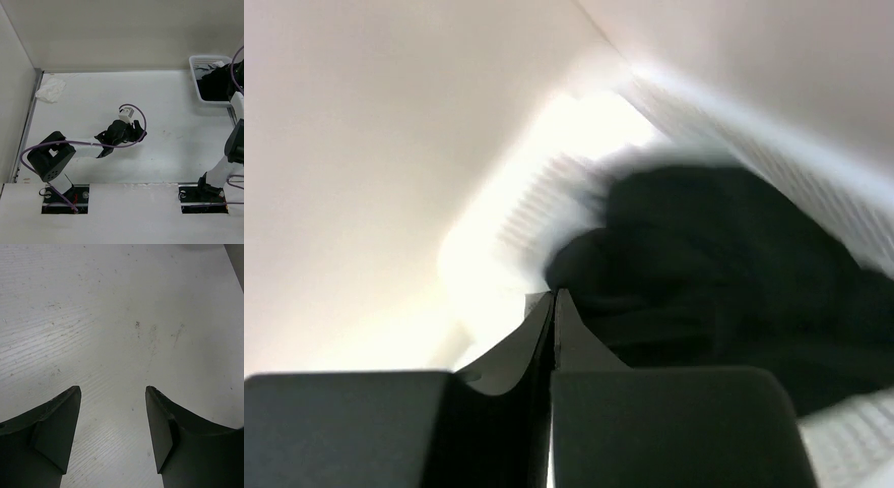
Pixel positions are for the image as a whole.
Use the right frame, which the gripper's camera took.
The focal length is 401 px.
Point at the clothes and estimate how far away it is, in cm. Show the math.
Position in the image: (711, 275)
Opposite edges: (602, 199), (855, 394)
Size in the image = √((855 - 602)² + (394 - 199)²) = 319 px
Physical size ≈ 23.4 cm
Distance = focal length · physical size / size in the image = 401 · 23.4 / 319 = 29.4 cm
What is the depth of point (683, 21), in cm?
24.3
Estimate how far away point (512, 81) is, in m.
0.339
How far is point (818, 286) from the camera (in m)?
0.254
